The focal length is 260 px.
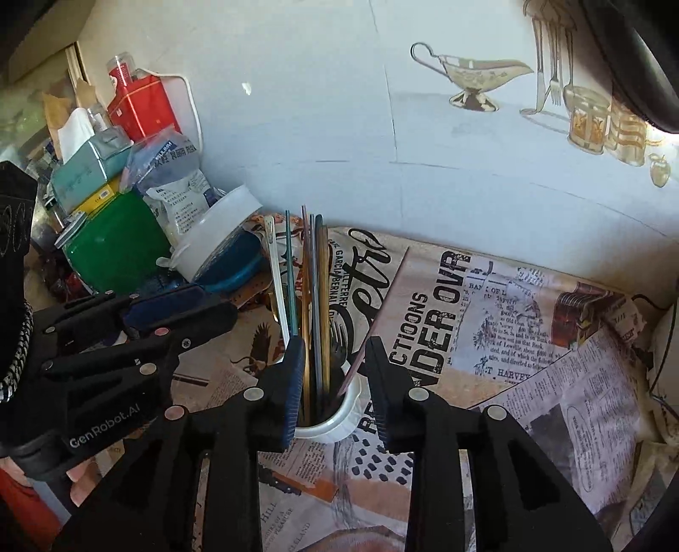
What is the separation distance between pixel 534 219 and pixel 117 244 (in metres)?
0.653

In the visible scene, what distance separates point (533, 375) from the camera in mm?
247

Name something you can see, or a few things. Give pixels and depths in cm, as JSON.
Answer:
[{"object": "red tin", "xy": [142, 106], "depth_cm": 31.6}, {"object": "desk", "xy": [531, 340], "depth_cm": 27.8}, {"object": "green box", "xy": [115, 242], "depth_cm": 34.3}]

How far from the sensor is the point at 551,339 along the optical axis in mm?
267

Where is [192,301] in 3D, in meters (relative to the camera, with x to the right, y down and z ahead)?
(-0.084, 0.012, 0.142)

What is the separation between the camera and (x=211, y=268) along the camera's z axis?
41.9 cm

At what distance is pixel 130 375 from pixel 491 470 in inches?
4.52

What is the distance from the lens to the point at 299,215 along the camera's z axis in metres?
0.463

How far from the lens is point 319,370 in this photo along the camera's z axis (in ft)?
0.701

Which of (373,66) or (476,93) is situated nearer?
(476,93)

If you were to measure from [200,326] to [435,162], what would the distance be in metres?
0.308

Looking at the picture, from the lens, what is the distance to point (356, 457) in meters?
0.244

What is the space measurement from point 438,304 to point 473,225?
12.4 cm

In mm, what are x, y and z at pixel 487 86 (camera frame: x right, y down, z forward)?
(164, -204, 183)

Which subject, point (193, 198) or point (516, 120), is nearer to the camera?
point (516, 120)

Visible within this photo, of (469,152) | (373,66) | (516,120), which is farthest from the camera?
(469,152)

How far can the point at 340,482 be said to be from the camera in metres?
0.227

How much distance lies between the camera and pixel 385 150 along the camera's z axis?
1.002 feet
